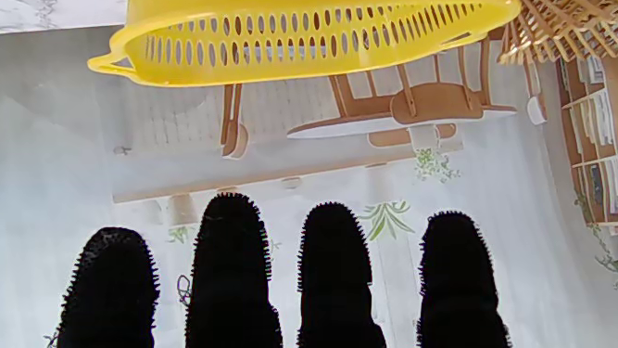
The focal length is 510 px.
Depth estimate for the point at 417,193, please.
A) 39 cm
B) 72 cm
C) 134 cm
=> B
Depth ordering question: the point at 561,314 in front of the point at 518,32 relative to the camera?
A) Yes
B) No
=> B
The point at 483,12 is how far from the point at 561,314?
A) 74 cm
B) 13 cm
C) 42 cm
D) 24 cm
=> A
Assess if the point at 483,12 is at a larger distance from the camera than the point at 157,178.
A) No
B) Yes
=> A
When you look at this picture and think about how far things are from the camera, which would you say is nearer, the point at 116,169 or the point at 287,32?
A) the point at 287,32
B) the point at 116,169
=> A
